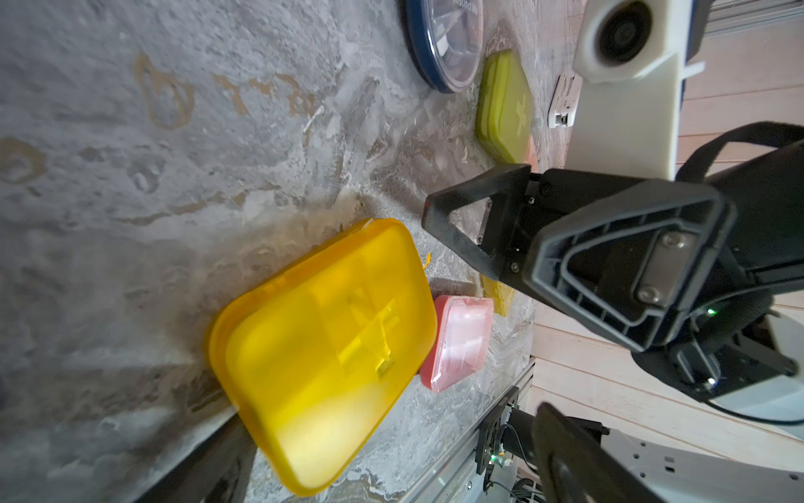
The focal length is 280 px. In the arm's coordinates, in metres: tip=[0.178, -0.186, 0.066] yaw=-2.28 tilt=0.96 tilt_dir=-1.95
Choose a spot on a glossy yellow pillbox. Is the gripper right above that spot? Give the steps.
Glossy yellow pillbox: pixel (319, 346)
Spot straight below the gripper: (350, 391)
Offset right in the picture ≈ -0.010 m
Offset up in the picture ≈ 0.021 m
Picture right, in the arm's axes = (cos(yaw), sin(yaw)) = (cos(-2.28), sin(-2.28)) = (-0.651, -0.759)
Picture up, in the arm's axes = (-sin(yaw), cos(yaw)) = (0.759, -0.651)
Move = offset right * picture right + offset up * picture up = -0.010 * (-0.651, -0.759) + 0.021 * (0.759, -0.651) = (0.022, -0.006) m
Goal = tip + move = (0.178, -0.186) + (0.022, -0.006) = (0.200, -0.192) m
Distance to move = sqrt(0.022^2 + (-0.006)^2) = 0.023 m
Lined up (within 0.02 m)? 0.023 >= 0.02, so no
